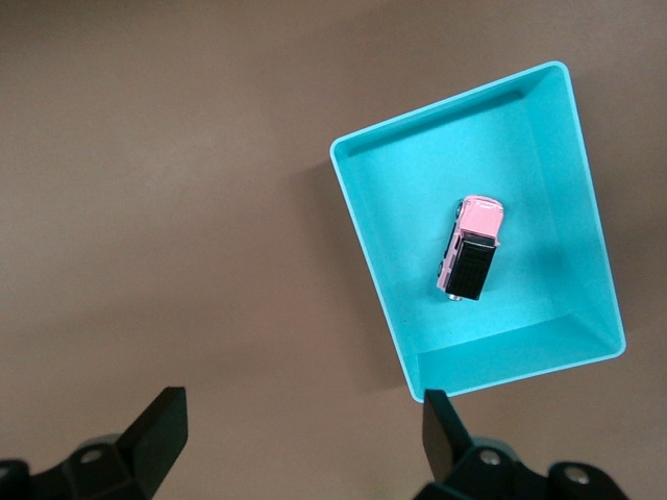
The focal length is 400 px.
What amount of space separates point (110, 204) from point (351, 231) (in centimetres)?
34.3

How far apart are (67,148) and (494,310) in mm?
630

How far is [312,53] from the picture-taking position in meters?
0.49

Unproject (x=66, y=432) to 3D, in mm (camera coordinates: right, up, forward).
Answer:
(-451, -303, 668)

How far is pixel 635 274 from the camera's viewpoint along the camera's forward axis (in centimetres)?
51.3

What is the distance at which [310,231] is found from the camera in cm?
54.7

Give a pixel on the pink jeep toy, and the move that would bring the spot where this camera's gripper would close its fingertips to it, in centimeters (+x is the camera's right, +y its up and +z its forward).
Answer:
[471, 248], offset (17.2, 6.4, 31.5)

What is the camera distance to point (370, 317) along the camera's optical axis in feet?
1.86

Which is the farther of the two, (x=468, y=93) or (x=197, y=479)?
(x=197, y=479)

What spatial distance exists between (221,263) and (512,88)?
42.6cm

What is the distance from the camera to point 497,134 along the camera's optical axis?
49.2cm

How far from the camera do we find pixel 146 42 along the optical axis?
513mm

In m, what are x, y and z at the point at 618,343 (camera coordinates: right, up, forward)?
(0.309, -0.100, 0.437)

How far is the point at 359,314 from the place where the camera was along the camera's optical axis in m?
0.57

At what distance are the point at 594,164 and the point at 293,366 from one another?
18.96 inches

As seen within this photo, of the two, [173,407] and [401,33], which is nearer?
[173,407]

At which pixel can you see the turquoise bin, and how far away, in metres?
(367, 242), 0.466 metres

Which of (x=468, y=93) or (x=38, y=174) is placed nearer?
(x=468, y=93)

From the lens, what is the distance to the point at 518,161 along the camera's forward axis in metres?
0.50
